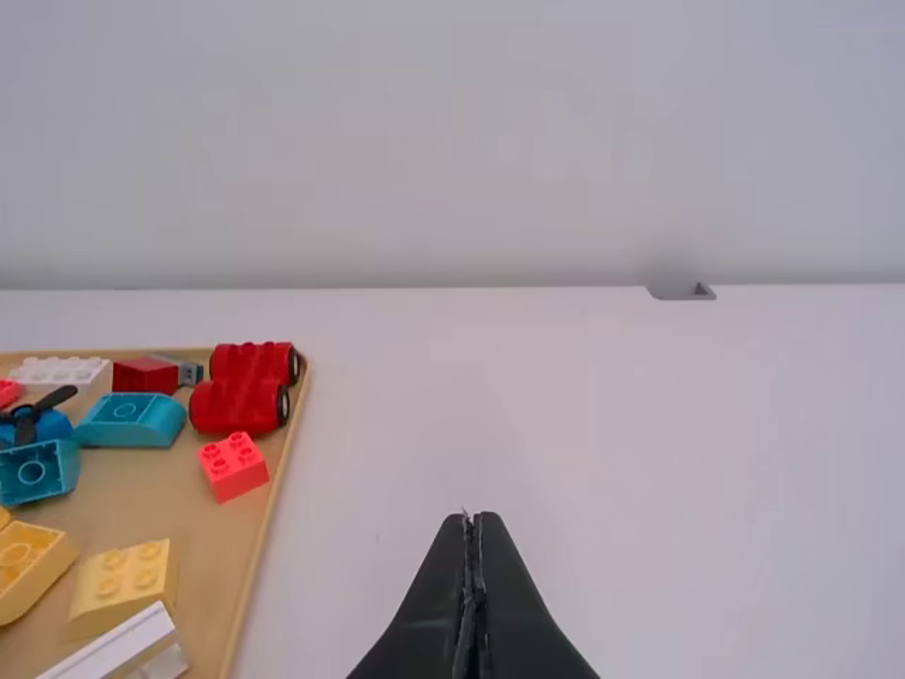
Which would a vertical shutter slit moving right-to-left across the frame expose last, the small bright red block @ column 234, row 463 or the black propeller? Answer: the black propeller
Which side of the image is free of the wooden tray @ column 136, row 495, left or right? Answer: right
A vertical partition drawn in the image halfway between the small bright red block @ column 234, row 463 and the black propeller splits the picture in two. Which part holds the small bright red block @ column 234, row 463: left or right? Answer: right
